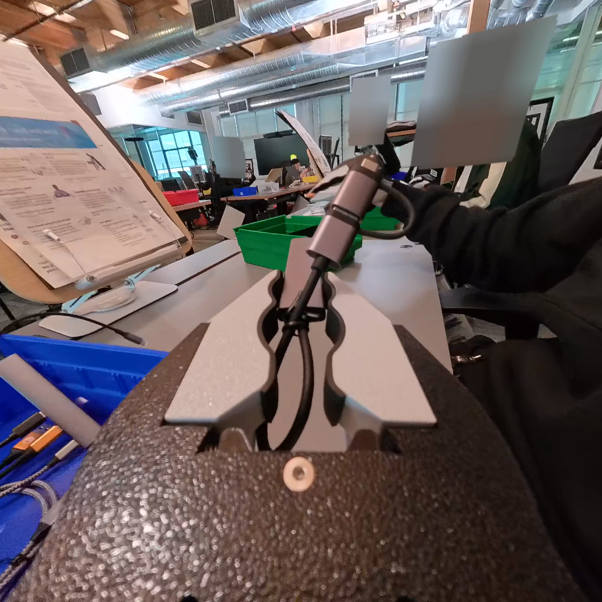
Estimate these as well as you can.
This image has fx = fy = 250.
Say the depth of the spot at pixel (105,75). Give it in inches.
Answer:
162.9in
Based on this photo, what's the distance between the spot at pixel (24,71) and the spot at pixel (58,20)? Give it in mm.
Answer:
6444mm
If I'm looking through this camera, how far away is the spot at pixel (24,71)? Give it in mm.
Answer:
459mm
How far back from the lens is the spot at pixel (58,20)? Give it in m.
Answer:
4.075m
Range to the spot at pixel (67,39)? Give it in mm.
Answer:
4279mm
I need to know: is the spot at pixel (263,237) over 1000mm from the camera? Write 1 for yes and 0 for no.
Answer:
0
